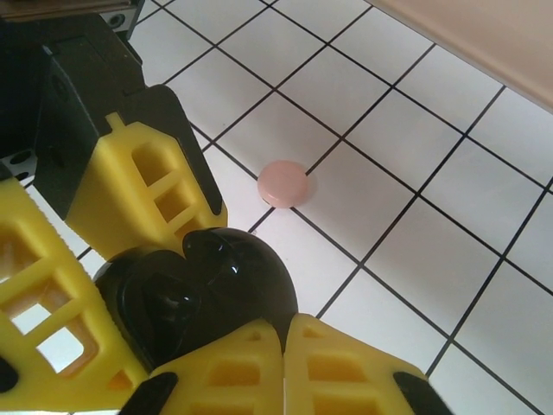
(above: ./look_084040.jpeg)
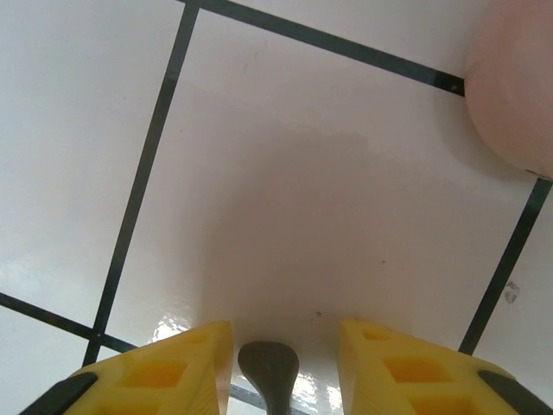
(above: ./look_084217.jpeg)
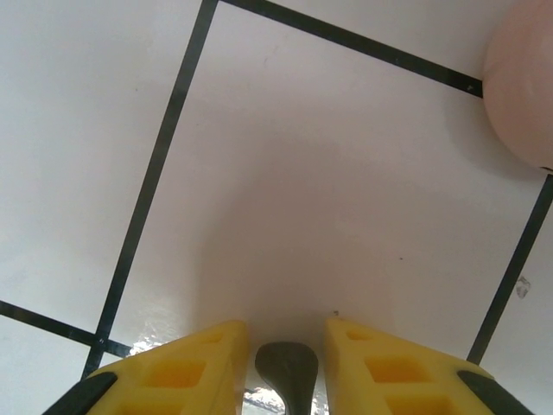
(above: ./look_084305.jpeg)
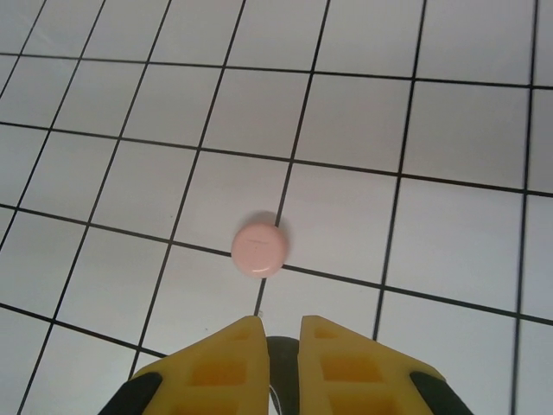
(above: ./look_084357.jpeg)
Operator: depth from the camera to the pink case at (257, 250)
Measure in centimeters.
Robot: Somewhere near 29.2 centimetres.
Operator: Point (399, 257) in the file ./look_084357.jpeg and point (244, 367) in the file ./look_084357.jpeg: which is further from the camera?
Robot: That's point (399, 257) in the file ./look_084357.jpeg.
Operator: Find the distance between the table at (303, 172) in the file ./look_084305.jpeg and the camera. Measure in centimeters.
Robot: The depth is 8.9 centimetres.
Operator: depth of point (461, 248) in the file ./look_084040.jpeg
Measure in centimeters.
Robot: I'd say 33.2 centimetres.
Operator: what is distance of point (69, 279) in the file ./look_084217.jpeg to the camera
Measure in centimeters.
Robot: I'd estimate 10.0 centimetres.
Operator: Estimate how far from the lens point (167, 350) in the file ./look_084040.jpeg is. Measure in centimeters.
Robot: Point (167, 350) in the file ./look_084040.jpeg sits about 8.1 centimetres away.
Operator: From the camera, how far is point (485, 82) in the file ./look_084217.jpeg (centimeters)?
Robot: That's 7.1 centimetres.
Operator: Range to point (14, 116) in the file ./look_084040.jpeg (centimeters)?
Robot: The depth is 8.5 centimetres.
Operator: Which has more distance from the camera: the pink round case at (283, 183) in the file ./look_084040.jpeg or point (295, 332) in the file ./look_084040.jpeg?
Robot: I'd go with the pink round case at (283, 183) in the file ./look_084040.jpeg.
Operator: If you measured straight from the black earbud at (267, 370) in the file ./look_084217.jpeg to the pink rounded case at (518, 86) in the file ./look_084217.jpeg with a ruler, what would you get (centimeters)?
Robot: About 8.6 centimetres apart.
